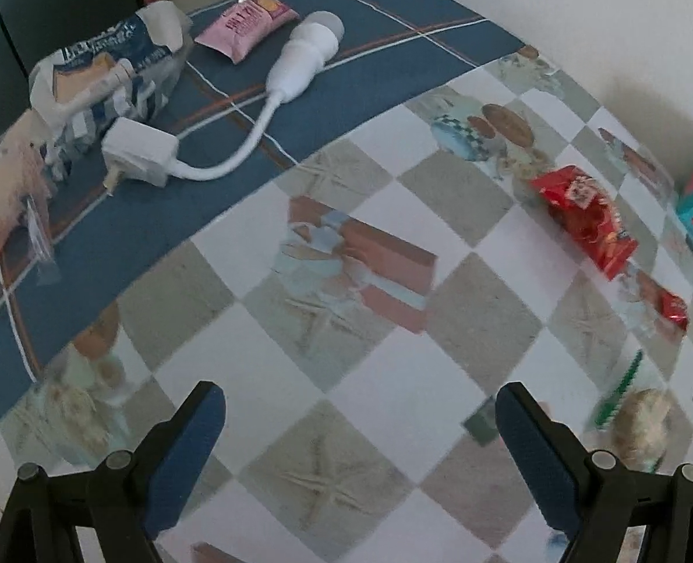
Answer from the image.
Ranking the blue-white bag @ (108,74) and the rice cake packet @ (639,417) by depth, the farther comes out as the blue-white bag.
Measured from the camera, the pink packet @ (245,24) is 24 centimeters away.
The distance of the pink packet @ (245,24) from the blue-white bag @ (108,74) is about 12 centimeters.
